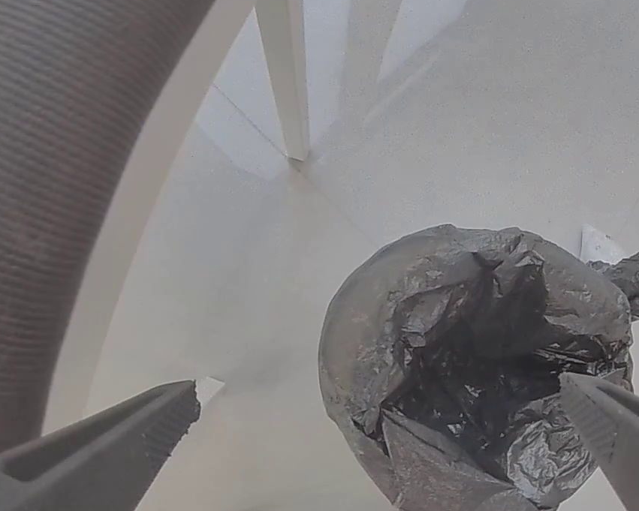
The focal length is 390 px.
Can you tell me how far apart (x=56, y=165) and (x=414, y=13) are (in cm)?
63.1

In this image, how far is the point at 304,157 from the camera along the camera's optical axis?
509 mm

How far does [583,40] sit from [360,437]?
739 mm

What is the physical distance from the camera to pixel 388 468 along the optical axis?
0.259 metres

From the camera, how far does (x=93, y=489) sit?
0.062 metres

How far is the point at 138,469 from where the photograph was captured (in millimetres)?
77

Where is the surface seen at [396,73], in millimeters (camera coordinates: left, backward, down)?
(-112, -527, -270)

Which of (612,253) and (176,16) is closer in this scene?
(176,16)

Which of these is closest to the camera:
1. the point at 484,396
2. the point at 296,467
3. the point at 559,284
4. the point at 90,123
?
the point at 90,123

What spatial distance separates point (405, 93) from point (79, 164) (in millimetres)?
534

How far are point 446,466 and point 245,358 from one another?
308 millimetres

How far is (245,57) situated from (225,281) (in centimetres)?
32.6

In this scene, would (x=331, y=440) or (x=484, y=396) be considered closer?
(x=484, y=396)

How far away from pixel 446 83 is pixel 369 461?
509 millimetres

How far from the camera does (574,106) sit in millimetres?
527

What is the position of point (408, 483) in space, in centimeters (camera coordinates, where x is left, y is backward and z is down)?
(-5.9, -25.3, 16.3)

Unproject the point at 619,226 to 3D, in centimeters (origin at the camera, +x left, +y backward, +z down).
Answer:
(-48.0, -51.5, -3.2)

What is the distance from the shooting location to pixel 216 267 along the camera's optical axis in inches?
19.96

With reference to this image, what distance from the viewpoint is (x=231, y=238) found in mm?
510

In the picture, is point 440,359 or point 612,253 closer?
point 440,359

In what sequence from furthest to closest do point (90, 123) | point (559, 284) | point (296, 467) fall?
1. point (296, 467)
2. point (559, 284)
3. point (90, 123)

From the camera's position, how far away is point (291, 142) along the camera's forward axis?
458mm

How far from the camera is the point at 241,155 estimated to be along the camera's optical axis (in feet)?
1.695
